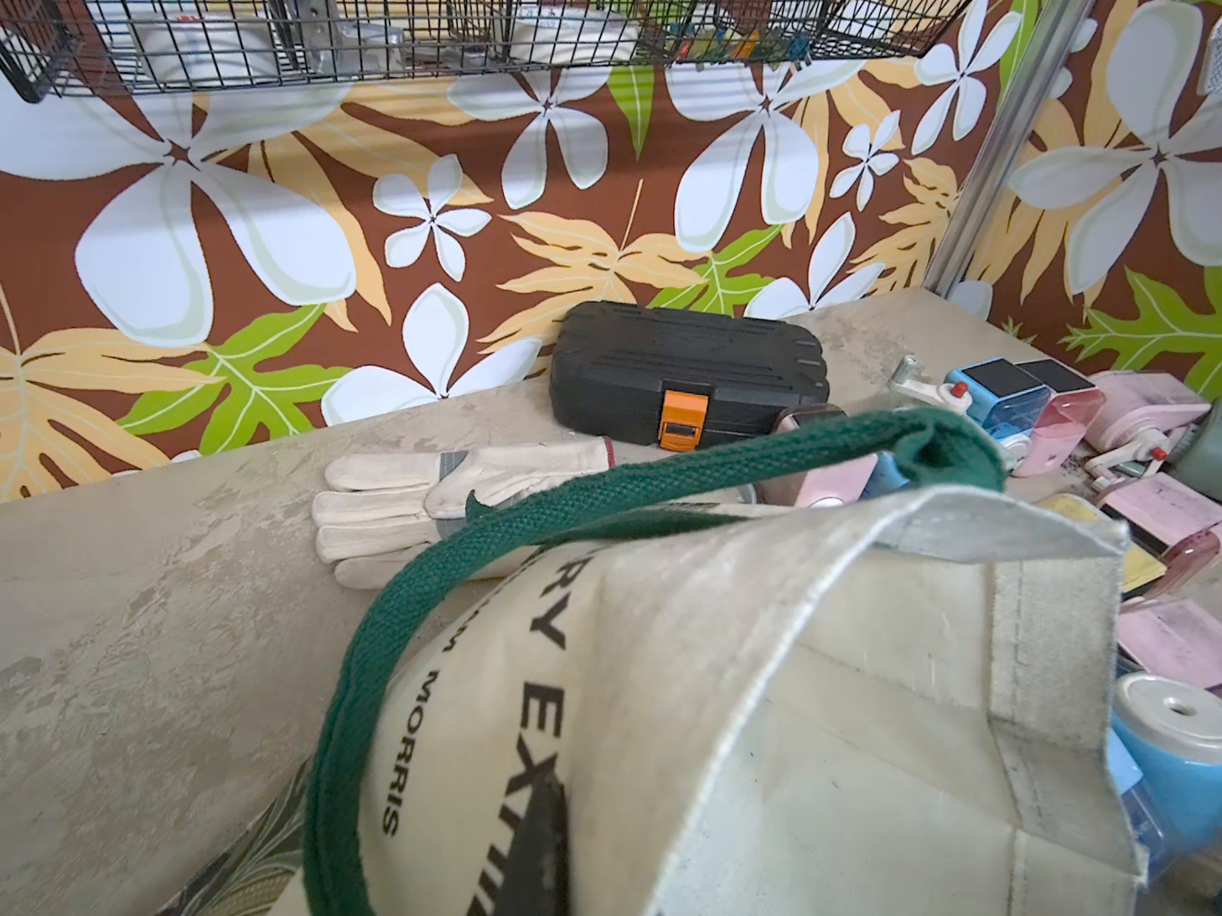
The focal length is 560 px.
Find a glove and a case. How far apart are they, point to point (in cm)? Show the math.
Glove: at (393, 504), depth: about 43.9 cm
Case: at (734, 371), depth: about 48.5 cm
Difference in the image plane: about 30.0 cm
Depth difference = 48.5 - 43.9 = 4.6 cm
Total distance = sqrt(difference in the image plane^2 + depth difference^2) = sqrt(30.0^2 + 4.6^2) = 30.4 cm
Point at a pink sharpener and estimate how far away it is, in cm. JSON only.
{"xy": [1181, 644], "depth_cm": 33.0}
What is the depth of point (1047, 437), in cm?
47.2
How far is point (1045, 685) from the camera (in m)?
0.161
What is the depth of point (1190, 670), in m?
0.316
